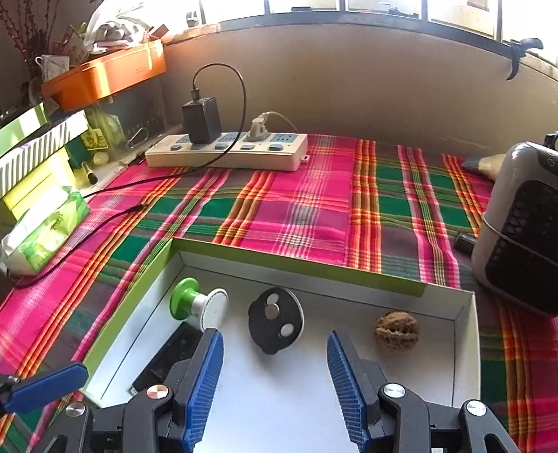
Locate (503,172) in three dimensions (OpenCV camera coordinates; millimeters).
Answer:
(166, -47, 162)

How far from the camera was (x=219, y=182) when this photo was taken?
0.367m

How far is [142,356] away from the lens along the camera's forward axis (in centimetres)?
18.1

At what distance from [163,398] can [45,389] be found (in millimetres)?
105

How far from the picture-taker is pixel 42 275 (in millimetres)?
258

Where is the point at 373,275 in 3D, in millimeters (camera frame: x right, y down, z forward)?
(64, 32, 185)

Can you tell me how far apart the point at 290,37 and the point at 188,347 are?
0.509 metres

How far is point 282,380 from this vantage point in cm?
16.4

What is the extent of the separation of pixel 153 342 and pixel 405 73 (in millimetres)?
519

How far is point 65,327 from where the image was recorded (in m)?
0.204

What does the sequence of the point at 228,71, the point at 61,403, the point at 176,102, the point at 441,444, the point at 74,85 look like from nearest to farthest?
the point at 441,444 < the point at 61,403 < the point at 74,85 < the point at 228,71 < the point at 176,102

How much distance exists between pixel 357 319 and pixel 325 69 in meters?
0.438

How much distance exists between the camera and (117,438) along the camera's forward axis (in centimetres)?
5.4

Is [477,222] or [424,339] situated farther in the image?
[477,222]

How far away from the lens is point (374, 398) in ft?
0.222

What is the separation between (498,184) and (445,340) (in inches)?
4.89

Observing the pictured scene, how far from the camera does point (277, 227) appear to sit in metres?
0.283

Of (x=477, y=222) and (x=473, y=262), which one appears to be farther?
(x=477, y=222)

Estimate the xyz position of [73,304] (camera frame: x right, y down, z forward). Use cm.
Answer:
(-20.7, 7.1, 22.6)

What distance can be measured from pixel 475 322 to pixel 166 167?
443mm

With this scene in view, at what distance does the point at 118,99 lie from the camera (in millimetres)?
445

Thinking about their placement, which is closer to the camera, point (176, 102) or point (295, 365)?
point (295, 365)

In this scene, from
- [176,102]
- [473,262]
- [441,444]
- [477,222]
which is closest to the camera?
[441,444]
